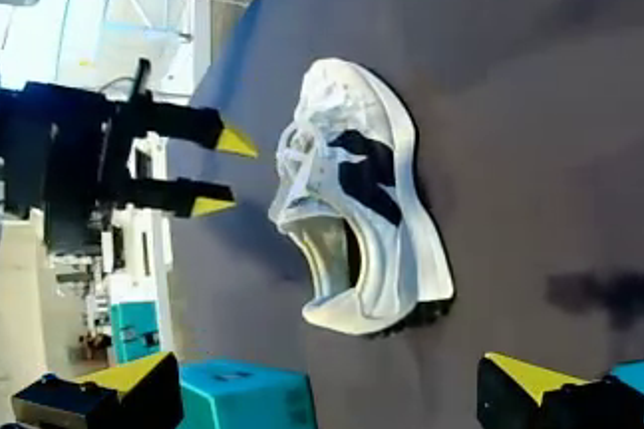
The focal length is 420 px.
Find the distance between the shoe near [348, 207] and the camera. I'd say 33.2 cm.
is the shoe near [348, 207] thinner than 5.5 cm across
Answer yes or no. No.
